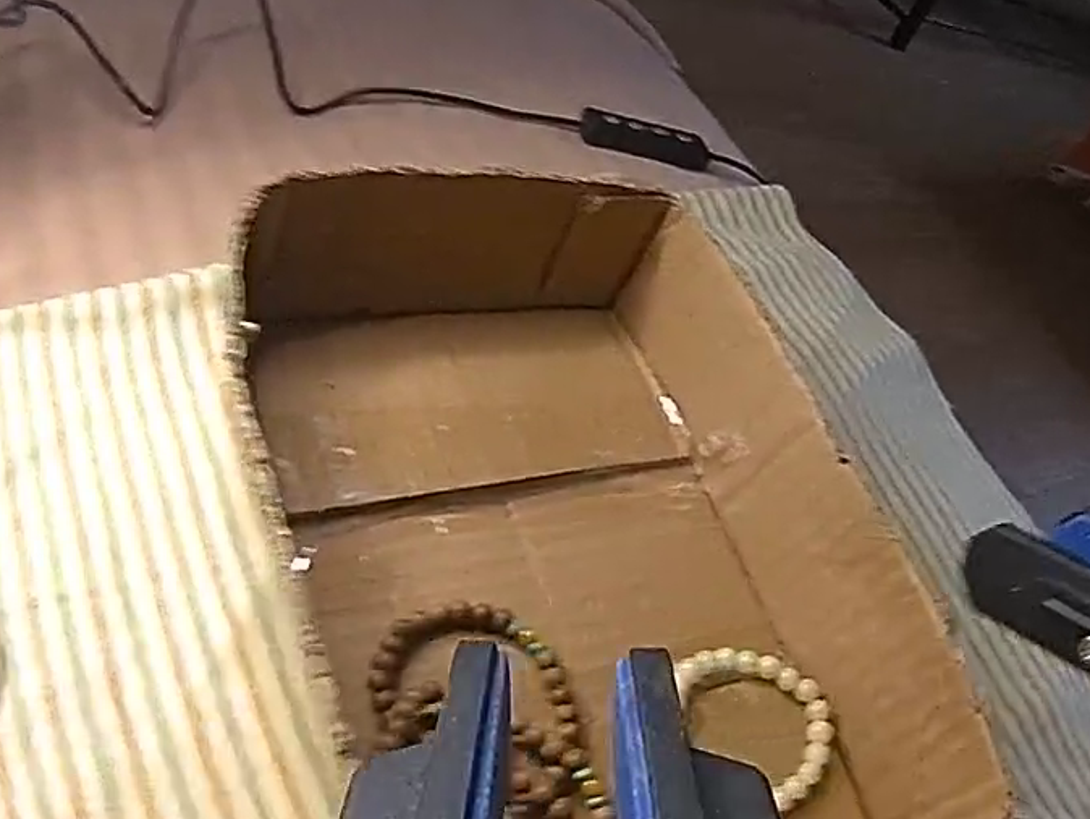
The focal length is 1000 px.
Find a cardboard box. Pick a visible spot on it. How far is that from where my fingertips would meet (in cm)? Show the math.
Where the fingertips would meet: at (550, 681), depth ≈ 13.1 cm
Cardboard box: at (529, 398), depth ≈ 35.5 cm
Forward = object depth - fingertip depth = 35.5 - 13.1 = 22.4 cm
Right of the fingertips ≈ -0.8 cm
Down from the fingertips ≈ -4.3 cm
Distance = √(forward² + right² + down²) = √(22.4² + (-0.8)² + (-4.3)²) = 22.8 cm
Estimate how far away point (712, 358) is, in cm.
35.8
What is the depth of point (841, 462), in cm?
31.1
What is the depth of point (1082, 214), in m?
1.56
